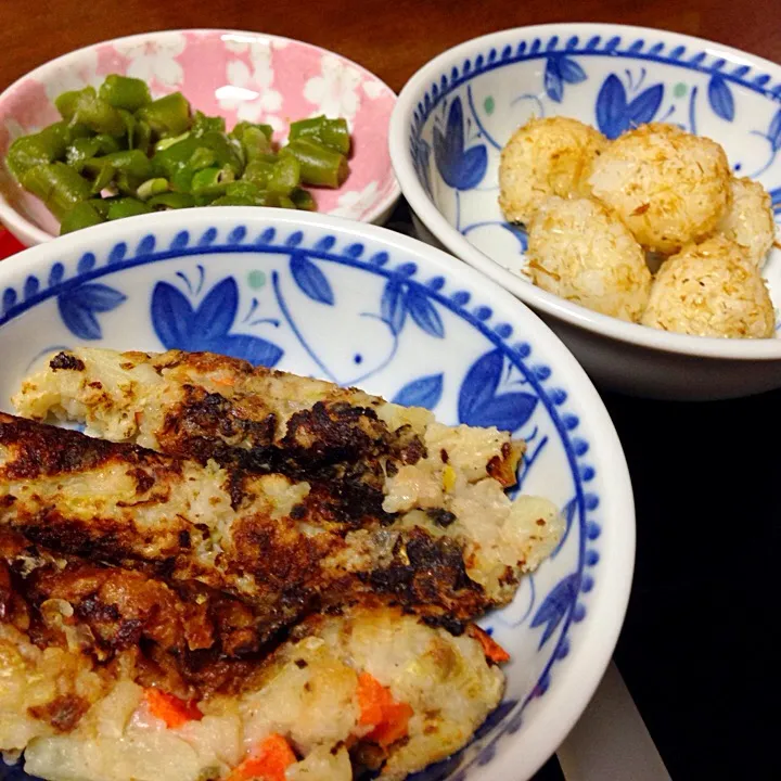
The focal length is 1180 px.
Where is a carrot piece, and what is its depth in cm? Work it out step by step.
Position in the image: (381, 712)
Edges: (360, 674), (397, 739)
Apparent size = √((397 - 360)² + (739 - 674)²) = 75 px
Real size ≈ 1.4 cm
Distance from the camera = focal length × real size / apparent size = 1180 × 1.4 / 75 = 22.0 cm
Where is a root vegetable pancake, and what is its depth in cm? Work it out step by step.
Position in the image: (257, 419)
Edges: (27, 380), (517, 462)
Apparent size = √((517 - 27)² + (462 - 380)²) = 497 px
Real size ≈ 11.1 cm
Distance from the camera = focal length × real size / apparent size = 1180 × 11.1 / 497 = 26.4 cm
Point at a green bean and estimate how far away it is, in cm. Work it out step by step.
Position in the image: (56, 187)
Edges: (24, 174), (86, 199)
Apparent size = √((86 - 24)² + (199 - 174)²) = 67 px
Real size ≈ 2.0 cm
Distance from the camera = focal length × real size / apparent size = 1180 × 2.0 / 67 = 35.2 cm
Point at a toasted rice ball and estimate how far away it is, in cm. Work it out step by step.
Position in the image: (664, 184)
Edges: (594, 159), (727, 208)
Apparent size = √((727 - 594)² + (208 - 159)²) = 142 px
Real size ≈ 3.9 cm
Distance from the camera = focal length × real size / apparent size = 1180 × 3.9 / 142 = 32.4 cm
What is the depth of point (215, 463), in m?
0.257
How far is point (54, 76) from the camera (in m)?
0.394
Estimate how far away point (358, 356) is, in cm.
29.1
